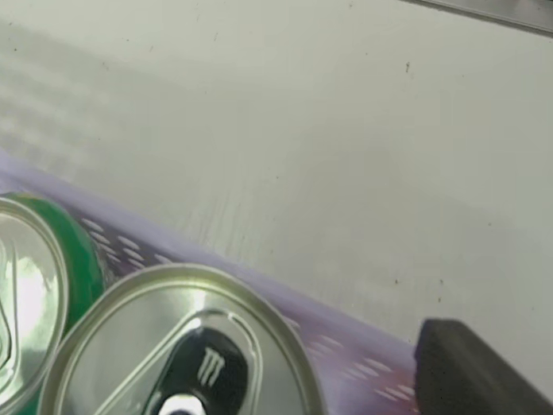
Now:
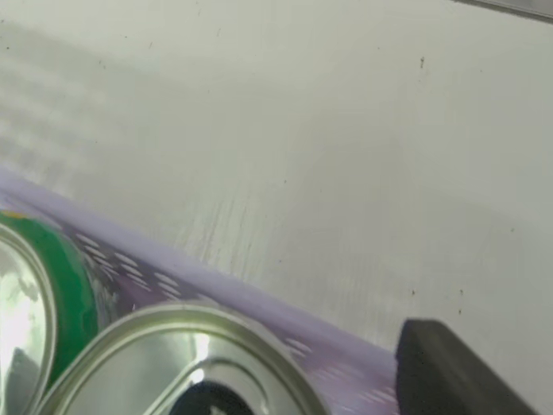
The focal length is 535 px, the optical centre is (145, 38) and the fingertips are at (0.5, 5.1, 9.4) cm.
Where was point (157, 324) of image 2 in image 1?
[159, 282]
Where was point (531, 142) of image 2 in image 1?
[511, 144]
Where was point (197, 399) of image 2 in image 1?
[194, 342]
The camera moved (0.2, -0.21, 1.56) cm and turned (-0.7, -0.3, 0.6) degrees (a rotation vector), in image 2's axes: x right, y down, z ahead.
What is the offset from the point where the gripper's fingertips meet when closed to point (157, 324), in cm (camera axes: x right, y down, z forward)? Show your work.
In image 1: (159, 282)
Lens distortion: small
Without the rotation = (159, 282) rotated by (0.7, 0.3, -0.6) degrees = (164, 274)
Parallax in y = 274 - 324 = -50 px
Pixels from centre = 274 - 38 = 236 px
Depth = (focal length · move down - pixels from centre · move ahead) / parallax = (535 · (-0.21) - 236 · 1.56) / (-50) = (-112.35 - 368.16) / (-50) = -480.51 / (-50) = 9.6 cm
Right of the camera ≈ 0.2 cm
Down from the camera ≈ 4.8 cm
Offset = (right, down, depth) - fingertips = (0.2, 4.8, 9.6) - (0.5, 5.1, 9.4) = (-0.3, -0.3, 0.2) cm
Is that point where the fingertips would close? yes
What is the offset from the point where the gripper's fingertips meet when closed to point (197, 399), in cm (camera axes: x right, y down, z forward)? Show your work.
In image 1: (194, 342)
Lens distortion: small
Without the rotation = (194, 342) rotated by (0.7, 0.3, -0.6) degrees = (200, 333)
Parallax in y = 333 - 399 = -66 px
Pixels from centre = 333 - 38 = 295 px
Depth = (focal length · move down - pixels from centre · move ahead) / parallax = (535 · (-0.21) - 295 · 1.56) / (-66) = (-112.35 - 460.2) / (-66) = -572.55 / (-66) = 8.7 cm
Right of the camera ≈ 0.8 cm
Down from the camera ≈ 5.5 cm
Offset = (right, down, depth) - fingertips = (0.8, 5.5, 8.7) - (0.5, 5.1, 9.4) = (0.3, 0.4, -0.7) cm
Is that point where the fingertips would close? yes
